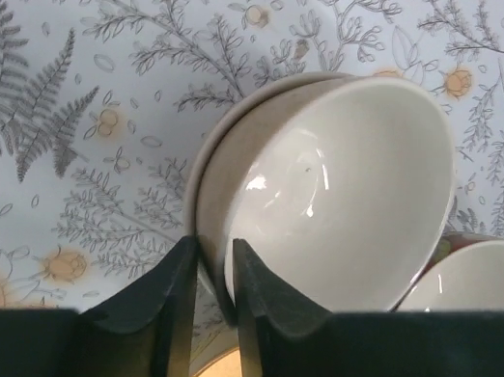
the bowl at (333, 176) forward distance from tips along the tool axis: 0.054 meters.
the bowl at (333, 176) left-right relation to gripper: Right.
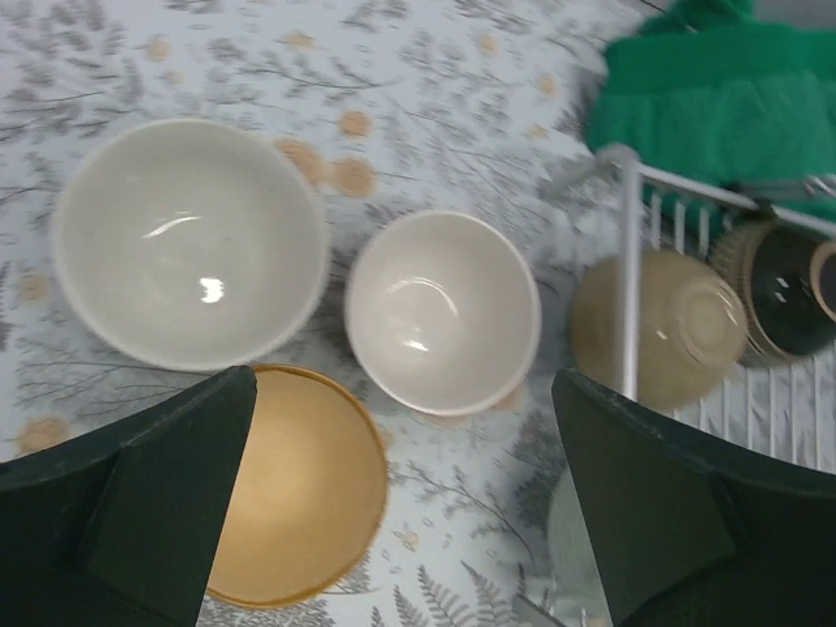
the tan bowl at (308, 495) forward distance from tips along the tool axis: 0.025 meters.
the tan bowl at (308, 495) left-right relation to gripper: Left.
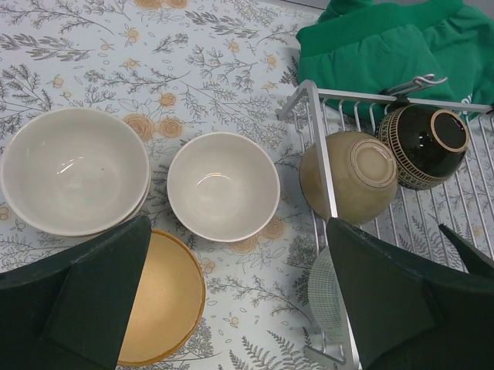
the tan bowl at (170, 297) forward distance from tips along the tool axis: 0.021 meters.
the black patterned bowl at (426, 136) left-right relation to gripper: Right.
